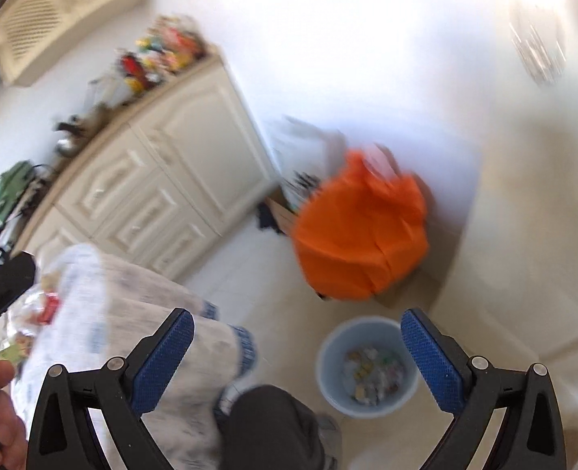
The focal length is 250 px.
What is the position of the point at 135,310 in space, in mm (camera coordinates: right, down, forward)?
(-182, 89, 248)

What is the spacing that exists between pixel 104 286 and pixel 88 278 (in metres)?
0.068

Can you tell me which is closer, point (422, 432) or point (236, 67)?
point (422, 432)

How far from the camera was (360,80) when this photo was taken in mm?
444

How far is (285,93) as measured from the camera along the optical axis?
66.6 centimetres

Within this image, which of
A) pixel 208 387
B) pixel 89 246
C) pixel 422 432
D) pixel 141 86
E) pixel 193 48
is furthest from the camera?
pixel 141 86

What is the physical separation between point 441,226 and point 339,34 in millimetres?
521

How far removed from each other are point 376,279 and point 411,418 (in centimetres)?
48.6

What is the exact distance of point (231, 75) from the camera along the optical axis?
2.578 ft

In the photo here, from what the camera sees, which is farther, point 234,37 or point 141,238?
point 141,238

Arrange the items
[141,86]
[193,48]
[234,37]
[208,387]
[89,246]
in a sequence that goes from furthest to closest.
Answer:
[141,86] → [193,48] → [234,37] → [89,246] → [208,387]

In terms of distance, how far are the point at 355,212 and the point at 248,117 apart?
63.7 centimetres

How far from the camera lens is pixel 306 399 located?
69.1cm

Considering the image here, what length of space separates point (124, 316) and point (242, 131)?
88.9 cm

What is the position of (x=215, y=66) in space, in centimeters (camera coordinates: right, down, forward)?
(-26.8, -60.9, 73.1)

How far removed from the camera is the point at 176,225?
0.962 m

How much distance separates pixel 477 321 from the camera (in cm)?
46.6

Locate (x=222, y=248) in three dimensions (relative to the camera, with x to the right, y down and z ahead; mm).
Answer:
(-324, 66, 1200)

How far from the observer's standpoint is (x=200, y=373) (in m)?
0.276

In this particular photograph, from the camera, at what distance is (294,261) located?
3.383 ft

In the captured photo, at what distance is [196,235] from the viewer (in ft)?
3.448

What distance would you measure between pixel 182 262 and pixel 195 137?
55.0 centimetres

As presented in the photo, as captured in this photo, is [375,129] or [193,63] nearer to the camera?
[375,129]
